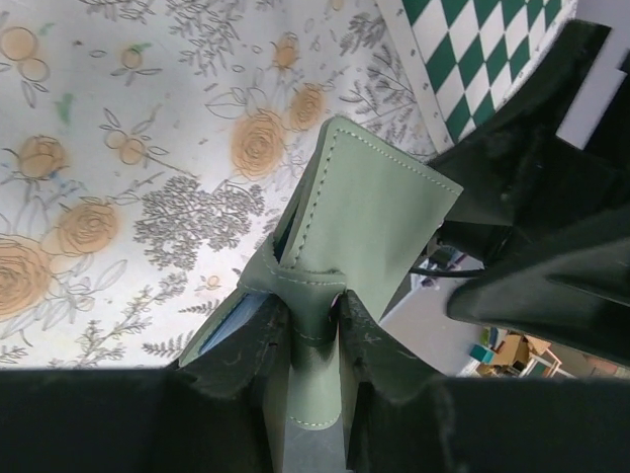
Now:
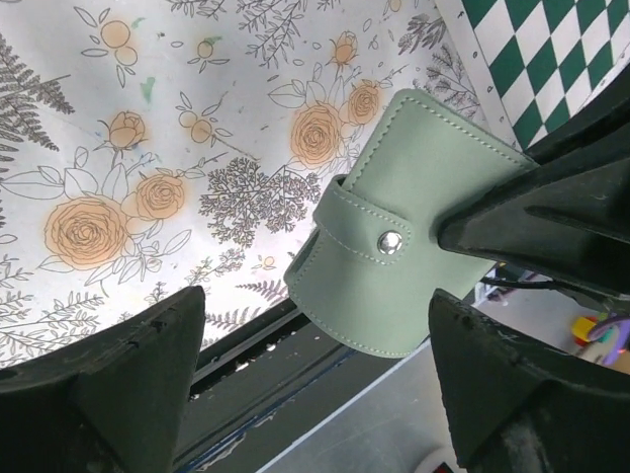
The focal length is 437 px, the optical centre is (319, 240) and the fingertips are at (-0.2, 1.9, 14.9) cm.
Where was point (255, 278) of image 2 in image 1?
[199, 299]
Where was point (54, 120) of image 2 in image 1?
out of view
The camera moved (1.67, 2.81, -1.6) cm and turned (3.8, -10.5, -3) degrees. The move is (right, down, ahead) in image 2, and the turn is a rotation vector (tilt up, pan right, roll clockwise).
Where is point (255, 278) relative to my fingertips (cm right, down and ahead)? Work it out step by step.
In image 1: (199, 299)
Lens distortion: small
Corrected for the turn = (199, 299) rotated by (-3.8, 10.5, 3) degrees = (277, 322)
Disparity in y = 322 - 278 = 44 px
Pixels from centre = 322 - 240 = 82 px
Depth = (focal length * move down - pixels from centre * move ahead) / disparity = (437 * 2.81 - 82 * (-1.6)) / 44 = (1227.97 - (-131.2)) / 44 = 1359.17 / 44 = 30.9 cm
Right of the camera = (x - centre x) * depth / focal length = (255 - 319) * 30.9 / 437 = -4.5 cm
Down from the camera = (y - centre y) * depth / focal length = (278 - 240) * 30.9 / 437 = 2.7 cm
From the fingertips = (right, down, depth) - fingertips = (-4.5, 2.7, 30.9) - (-0.2, 1.9, 14.9) = (-4.3, 0.8, 16.0) cm
Would the fingertips close on that exact spot? no
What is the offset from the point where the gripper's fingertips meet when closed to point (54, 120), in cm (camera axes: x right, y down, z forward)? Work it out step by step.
In image 1: out of view, so can't triangulate
Depth ~ 19.8 cm
Right of the camera ~ -12.2 cm
Down from the camera ~ -5.5 cm
From the fingertips = (right, down, depth) - fingertips = (-12.2, -5.5, 19.8) - (-0.2, 1.9, 14.9) = (-12.0, -7.4, 4.9) cm
Would the fingertips close on that exact spot? no
